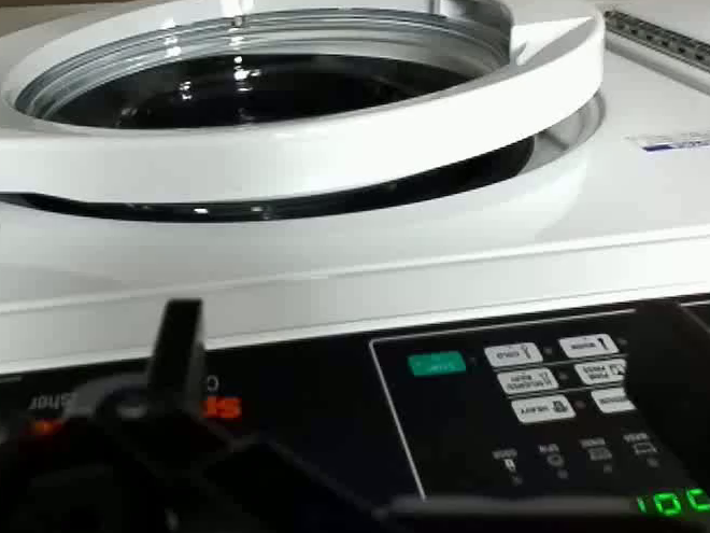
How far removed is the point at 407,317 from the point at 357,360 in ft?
0.134

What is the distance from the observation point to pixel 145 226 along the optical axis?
47.2 centimetres

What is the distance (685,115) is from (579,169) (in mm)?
150

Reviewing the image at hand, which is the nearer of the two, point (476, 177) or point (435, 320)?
point (435, 320)

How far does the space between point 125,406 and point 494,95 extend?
0.433m

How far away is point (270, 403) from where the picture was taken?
0.331 m

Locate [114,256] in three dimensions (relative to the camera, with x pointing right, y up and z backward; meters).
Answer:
(-0.136, 0.005, -0.435)

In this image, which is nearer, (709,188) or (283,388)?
(283,388)

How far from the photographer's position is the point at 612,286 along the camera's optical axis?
0.411 meters

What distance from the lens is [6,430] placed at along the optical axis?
104 mm

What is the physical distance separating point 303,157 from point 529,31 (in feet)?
0.794

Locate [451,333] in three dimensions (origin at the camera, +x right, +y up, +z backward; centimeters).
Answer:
(4.4, -3.1, -37.5)

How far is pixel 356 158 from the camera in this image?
47.7 cm

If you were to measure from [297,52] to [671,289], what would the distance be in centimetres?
55.9

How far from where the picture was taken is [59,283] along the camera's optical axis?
404 millimetres

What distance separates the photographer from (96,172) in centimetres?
47.1

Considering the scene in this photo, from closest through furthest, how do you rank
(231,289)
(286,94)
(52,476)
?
1. (52,476)
2. (231,289)
3. (286,94)

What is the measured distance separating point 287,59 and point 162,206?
0.428m

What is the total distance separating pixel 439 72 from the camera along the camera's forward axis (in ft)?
2.502

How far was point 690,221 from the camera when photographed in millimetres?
475

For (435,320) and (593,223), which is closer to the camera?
(435,320)

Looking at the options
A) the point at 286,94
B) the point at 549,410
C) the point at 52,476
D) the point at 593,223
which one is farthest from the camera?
the point at 286,94

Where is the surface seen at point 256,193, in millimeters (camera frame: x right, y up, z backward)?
(-60, 44, -473)
